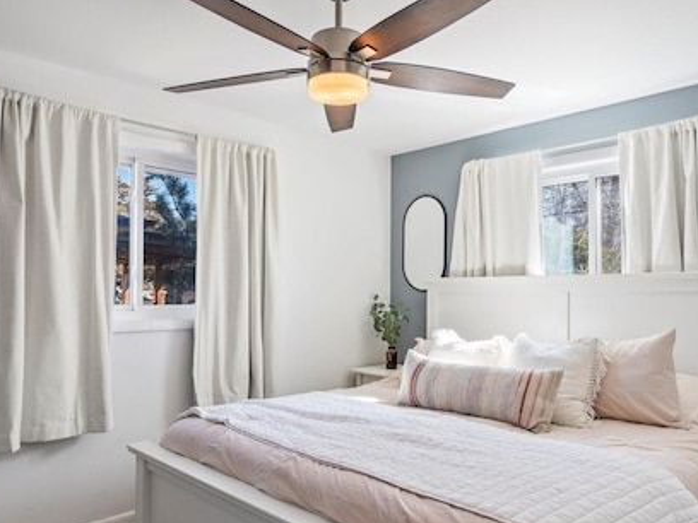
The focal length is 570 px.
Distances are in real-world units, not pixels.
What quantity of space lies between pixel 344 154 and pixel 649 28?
90.9 inches

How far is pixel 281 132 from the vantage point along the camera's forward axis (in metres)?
4.00

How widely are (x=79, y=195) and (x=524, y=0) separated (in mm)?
2299

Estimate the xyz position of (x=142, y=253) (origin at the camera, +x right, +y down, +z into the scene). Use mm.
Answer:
(-1229, -37, 3452)

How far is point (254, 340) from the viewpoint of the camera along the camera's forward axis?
3.62 metres

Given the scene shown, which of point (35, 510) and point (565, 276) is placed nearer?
point (35, 510)

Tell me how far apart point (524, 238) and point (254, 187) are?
1790 mm

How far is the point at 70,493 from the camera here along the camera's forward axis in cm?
293

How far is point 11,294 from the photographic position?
2691 mm

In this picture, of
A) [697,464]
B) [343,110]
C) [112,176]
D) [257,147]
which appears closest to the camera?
[697,464]

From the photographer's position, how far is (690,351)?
2943mm

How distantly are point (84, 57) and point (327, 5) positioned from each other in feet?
4.33

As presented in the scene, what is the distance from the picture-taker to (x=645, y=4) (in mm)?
2350

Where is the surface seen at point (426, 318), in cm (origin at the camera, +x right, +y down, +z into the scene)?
(59, 44, 424)

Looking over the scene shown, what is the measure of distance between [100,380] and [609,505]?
249cm

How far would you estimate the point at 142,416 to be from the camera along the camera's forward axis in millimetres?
3258

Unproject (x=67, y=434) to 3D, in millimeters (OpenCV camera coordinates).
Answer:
(-1417, 879, 2839)

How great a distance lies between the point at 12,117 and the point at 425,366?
2.34m

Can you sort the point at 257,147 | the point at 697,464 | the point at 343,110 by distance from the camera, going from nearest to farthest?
the point at 697,464 < the point at 343,110 < the point at 257,147

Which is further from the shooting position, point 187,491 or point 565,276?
point 565,276

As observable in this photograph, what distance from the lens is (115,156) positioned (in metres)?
3.14

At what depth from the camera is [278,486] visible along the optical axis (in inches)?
76.7
